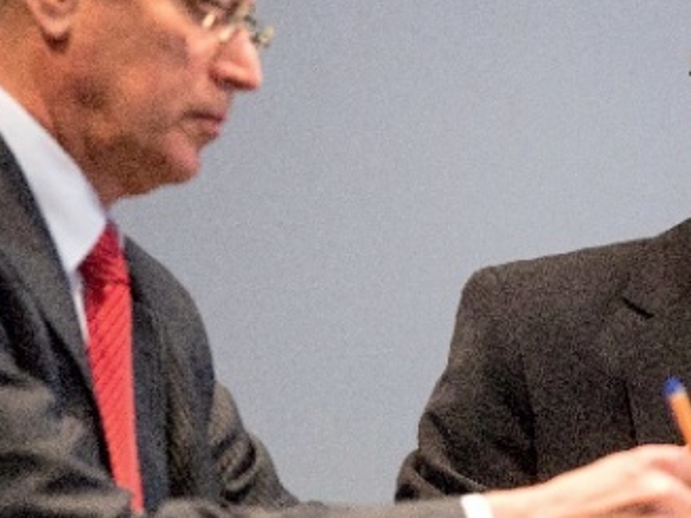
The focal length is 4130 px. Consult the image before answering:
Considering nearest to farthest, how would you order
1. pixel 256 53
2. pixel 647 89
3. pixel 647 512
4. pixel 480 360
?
pixel 647 512 → pixel 256 53 → pixel 480 360 → pixel 647 89

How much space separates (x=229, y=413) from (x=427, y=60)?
1.96m

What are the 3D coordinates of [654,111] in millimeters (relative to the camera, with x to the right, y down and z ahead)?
(526, -252, 7023)

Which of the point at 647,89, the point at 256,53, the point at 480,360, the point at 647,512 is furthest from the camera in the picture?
the point at 647,89

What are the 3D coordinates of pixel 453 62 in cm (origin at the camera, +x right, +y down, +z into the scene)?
(18, -33, 689)

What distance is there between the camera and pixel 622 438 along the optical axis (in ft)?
19.1

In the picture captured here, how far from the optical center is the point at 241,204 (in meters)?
6.76

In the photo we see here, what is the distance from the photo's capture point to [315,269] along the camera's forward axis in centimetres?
678

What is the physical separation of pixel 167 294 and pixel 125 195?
0.40m

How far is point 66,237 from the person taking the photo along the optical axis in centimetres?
412

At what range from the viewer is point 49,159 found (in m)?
4.09

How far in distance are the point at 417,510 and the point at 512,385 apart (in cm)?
216

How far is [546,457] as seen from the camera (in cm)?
581

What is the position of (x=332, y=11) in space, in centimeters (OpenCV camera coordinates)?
(-2, -41, 683)

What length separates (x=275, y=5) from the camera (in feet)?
22.2

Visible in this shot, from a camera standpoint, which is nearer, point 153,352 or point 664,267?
point 153,352

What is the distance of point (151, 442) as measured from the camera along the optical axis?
4292mm

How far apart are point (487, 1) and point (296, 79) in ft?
1.25

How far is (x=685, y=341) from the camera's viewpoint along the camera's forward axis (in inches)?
233

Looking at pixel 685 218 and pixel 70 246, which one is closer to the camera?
pixel 70 246

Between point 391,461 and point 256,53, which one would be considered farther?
point 391,461

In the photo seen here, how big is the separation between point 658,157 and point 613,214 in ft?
0.42

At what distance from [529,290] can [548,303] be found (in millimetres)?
48
